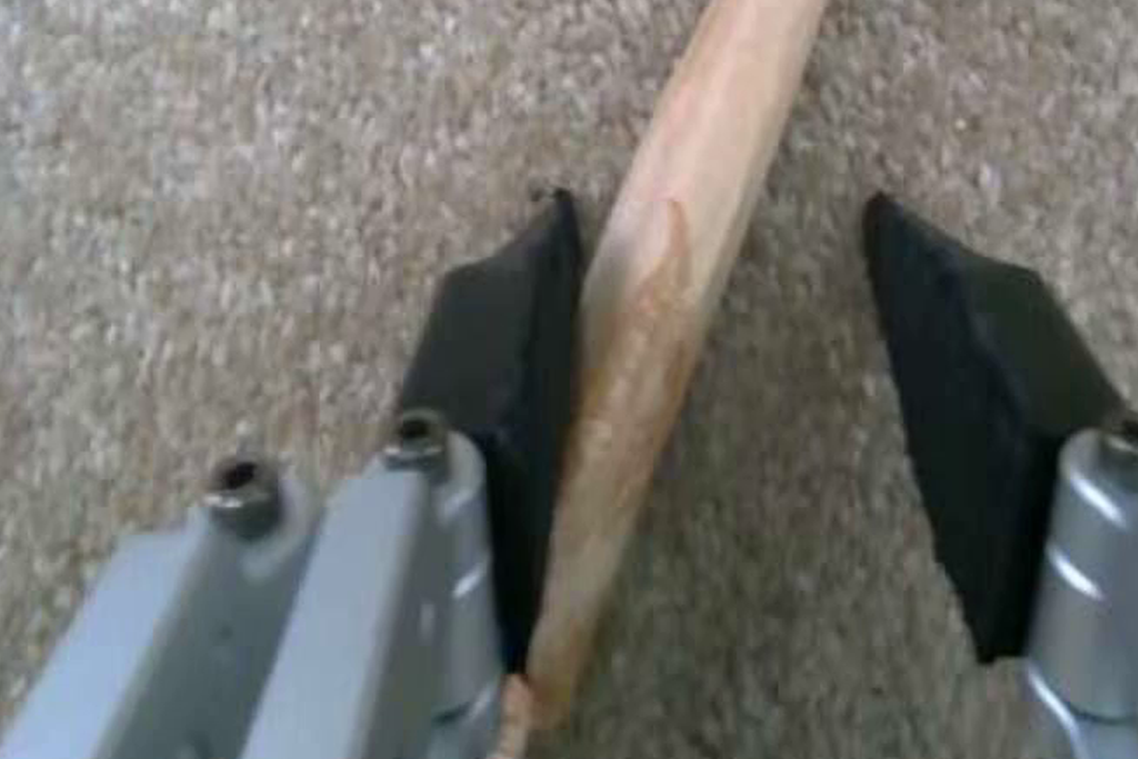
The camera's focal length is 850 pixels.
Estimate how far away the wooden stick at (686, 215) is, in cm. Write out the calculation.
True span ≈ 2.1 cm
Opposite edges: (619, 190), (745, 237)
Span in pixels = √((745 - 619)² + (237 - 190)²) = 134 px
Depth = focal length × true span / span in pixels = 850 × 2.1 / 134 = 13.3 cm
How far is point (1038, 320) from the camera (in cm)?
9.8
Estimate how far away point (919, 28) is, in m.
0.162
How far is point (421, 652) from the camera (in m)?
0.071
